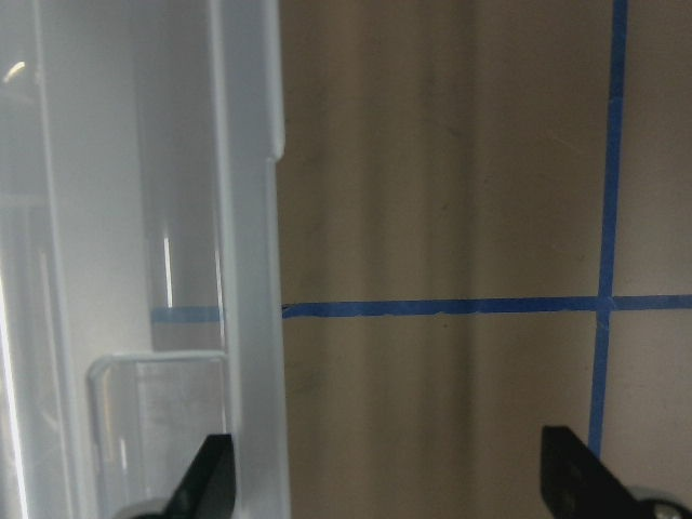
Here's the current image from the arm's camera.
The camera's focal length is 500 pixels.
<question>Tell me the distance from the viewpoint to the spot at <598, 463>.
[A] 19.9 cm [B] 12.2 cm [C] 7.5 cm [D] 4.6 cm</question>
<answer>B</answer>
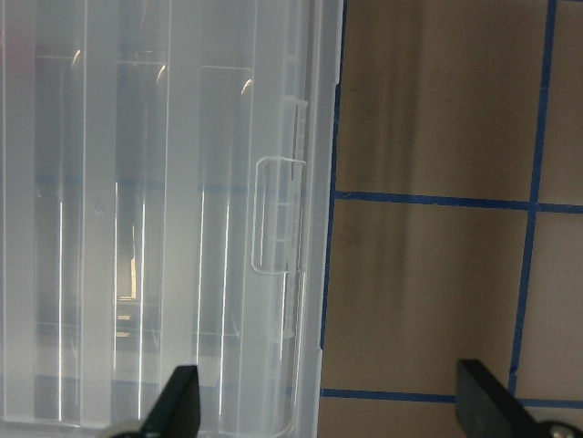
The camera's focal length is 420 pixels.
<question>Tell me the distance from the viewpoint to the spot at <566, 258>.
[A] 34.4 cm [B] 49.1 cm [C] 24.1 cm [D] 16.9 cm</question>
<answer>B</answer>
